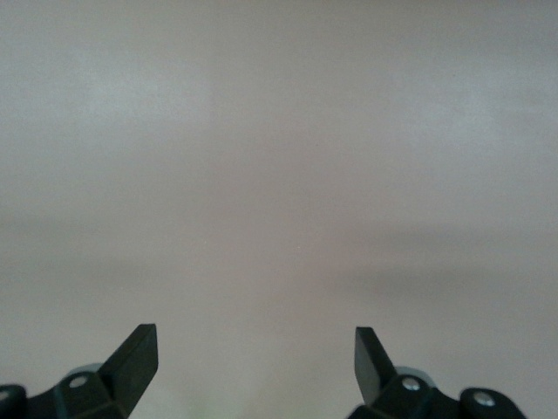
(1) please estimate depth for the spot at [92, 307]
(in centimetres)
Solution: 59.3 cm
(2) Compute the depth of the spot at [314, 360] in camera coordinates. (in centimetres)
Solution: 61.1 cm
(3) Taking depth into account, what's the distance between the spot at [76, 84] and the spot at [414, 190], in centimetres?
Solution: 56.3 cm
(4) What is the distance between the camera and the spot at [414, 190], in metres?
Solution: 0.551 m
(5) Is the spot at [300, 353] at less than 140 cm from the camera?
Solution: Yes
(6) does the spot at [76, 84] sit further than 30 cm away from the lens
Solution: Yes
